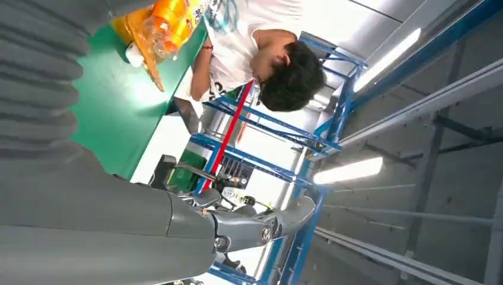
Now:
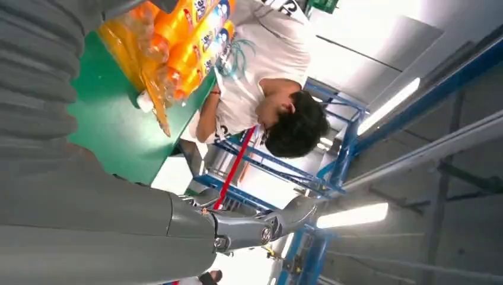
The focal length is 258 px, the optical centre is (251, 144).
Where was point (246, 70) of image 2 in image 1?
[238, 21]
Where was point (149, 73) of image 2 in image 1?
[135, 24]
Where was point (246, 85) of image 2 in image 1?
[239, 38]
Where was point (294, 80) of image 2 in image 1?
[289, 30]
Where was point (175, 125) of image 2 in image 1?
[168, 82]
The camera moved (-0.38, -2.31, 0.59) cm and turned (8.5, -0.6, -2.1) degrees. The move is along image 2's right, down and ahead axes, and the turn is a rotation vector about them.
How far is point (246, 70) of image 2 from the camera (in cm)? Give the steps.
In image 1: (238, 21)
Lens distortion: small
Corrected for the turn = (238, 21) rotated by (-8.5, 0.6, 2.1) degrees = (245, 65)
Parallax in y = 65 - 70 = -5 px, too small to triangulate
Estimated depth ≈ 92.7 cm
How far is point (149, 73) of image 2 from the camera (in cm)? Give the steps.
In image 1: (135, 24)
Lens distortion: small
Corrected for the turn = (135, 24) rotated by (-8.5, 0.6, 2.1) degrees = (148, 64)
Parallax in y = 64 - 73 = -9 px, too small to triangulate
Estimated depth ≈ 53.7 cm
